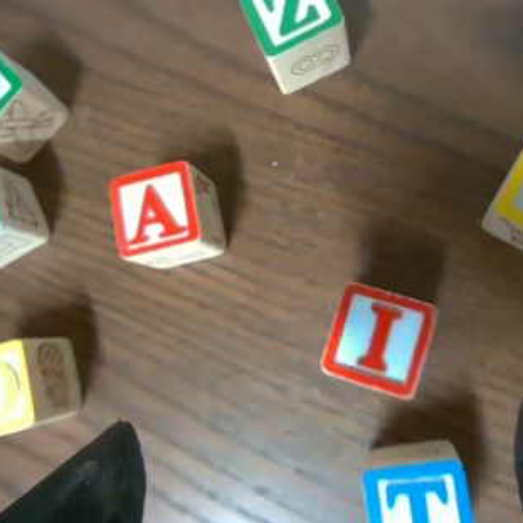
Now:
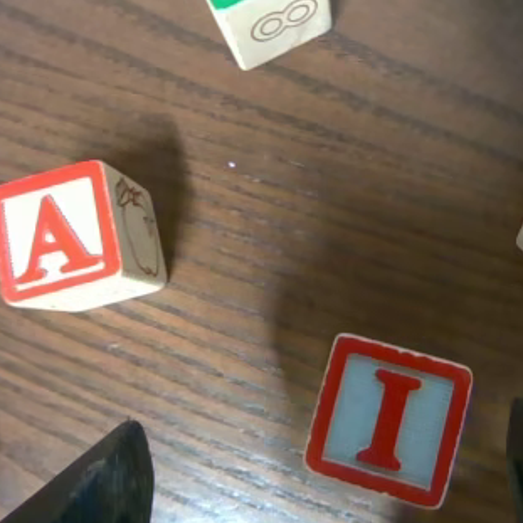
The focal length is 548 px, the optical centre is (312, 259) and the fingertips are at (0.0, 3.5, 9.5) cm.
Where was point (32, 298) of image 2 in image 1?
[139, 254]
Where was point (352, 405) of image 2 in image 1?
[355, 328]
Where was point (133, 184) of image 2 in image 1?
[205, 177]
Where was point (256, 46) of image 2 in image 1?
[294, 78]
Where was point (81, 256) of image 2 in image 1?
[173, 227]
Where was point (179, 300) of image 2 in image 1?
[234, 262]
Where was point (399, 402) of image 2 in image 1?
[386, 326]
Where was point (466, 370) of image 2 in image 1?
[431, 307]
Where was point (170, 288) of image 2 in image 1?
[229, 253]
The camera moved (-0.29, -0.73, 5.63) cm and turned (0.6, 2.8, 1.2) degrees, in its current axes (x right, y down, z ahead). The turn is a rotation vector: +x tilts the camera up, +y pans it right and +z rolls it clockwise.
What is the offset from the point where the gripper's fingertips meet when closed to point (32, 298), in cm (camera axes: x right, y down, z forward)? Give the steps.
Match in image 1: (139, 254)
Lens distortion: small
Without the rotation = (139, 254) rotated by (-0.6, -2.8, -1.2) degrees = (109, 264)
Disparity in x = 109 - 32 = 77 px
Pixels from centre = 109 - 312 = -203 px
Depth = (focal length * move right - pixels from centre * move ahead) / disparity = (548 * (-0.29) - (-203) * 5.63) / 77 = (-158.92 - (-1142.89)) / 77 = 983.97 / 77 = 12.8 cm
Right of the camera = (x - centre x) * depth / focal length = (32 - 312) * 12.8 / 548 = -6.5 cm
Down from the camera = (y - centre y) * depth / focal length = (298 - 259) * 12.8 / 548 = 0.9 cm
Offset = (right, down, depth) - fingertips = (-6.5, 0.9, 12.8) - (0.0, 3.5, 9.5) = (-6.5, -2.6, 3.3) cm
Would closing now pinch that exact spot? no
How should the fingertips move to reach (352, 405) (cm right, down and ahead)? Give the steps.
Match in image 1: (355, 328)
Lens distortion: small
Without the rotation = (355, 328) rotated by (-0.6, -2.8, -1.2) degrees = (330, 333)
Disparity in y = 333 - 405 = -72 px
Pixels from centre = 333 - 259 = 74 px
Depth = (focal length * move down - pixels from centre * move ahead) / disparity = (548 * (-0.73) - 74 * 5.63) / (-72) = (-400.04 - 416.62) / (-72) = -816.66 / (-72) = 11.3 cm
Right of the camera = (x - centre x) * depth / focal length = (352 - 312) * 11.3 / 548 = 0.8 cm
Down from the camera = (y - centre y) * depth / focal length = (405 - 259) * 11.3 / 548 = 3.0 cm
Offset = (right, down, depth) - fingertips = (0.8, 3.0, 11.3) - (0.0, 3.5, 9.5) = (0.8, -0.5, 1.8) cm
Would closing now pinch that exact spot? no
